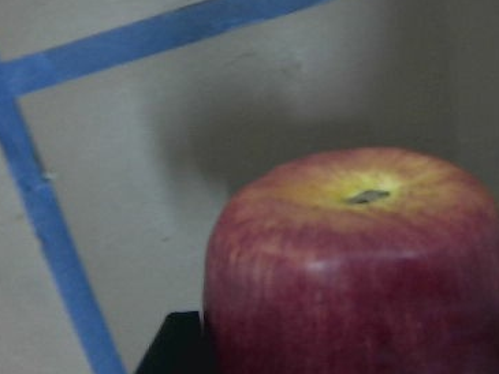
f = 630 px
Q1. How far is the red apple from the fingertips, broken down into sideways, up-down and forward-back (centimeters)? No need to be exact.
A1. Left 1 cm, up 2 cm and back 3 cm

